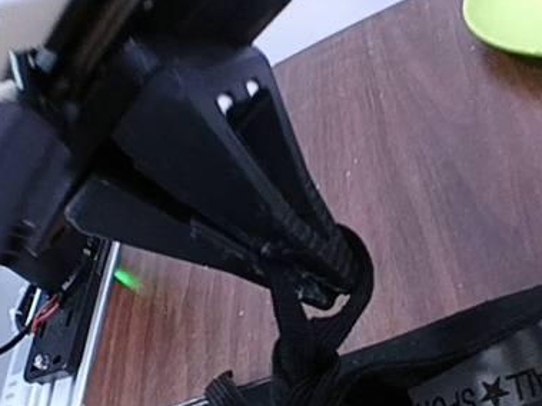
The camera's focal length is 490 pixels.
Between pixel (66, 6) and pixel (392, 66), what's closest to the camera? pixel (66, 6)
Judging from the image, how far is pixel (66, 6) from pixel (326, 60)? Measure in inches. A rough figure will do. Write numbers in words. twelve inches
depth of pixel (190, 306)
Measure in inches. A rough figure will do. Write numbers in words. eleven inches
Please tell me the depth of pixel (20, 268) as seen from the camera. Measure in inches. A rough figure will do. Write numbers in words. fourteen inches
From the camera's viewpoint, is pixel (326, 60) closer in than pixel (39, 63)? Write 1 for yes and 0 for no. 0
